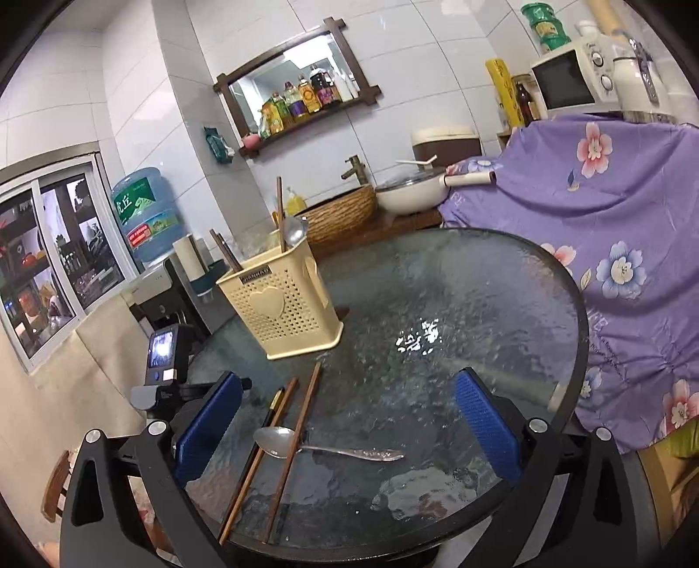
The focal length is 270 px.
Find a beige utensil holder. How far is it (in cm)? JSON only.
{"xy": [280, 296], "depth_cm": 35.7}
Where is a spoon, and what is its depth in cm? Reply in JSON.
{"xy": [273, 438], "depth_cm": 24.7}
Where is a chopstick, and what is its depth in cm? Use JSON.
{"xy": [316, 369], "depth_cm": 34.4}
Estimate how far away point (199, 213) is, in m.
1.00
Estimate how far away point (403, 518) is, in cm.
14.5
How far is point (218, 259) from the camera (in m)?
1.07
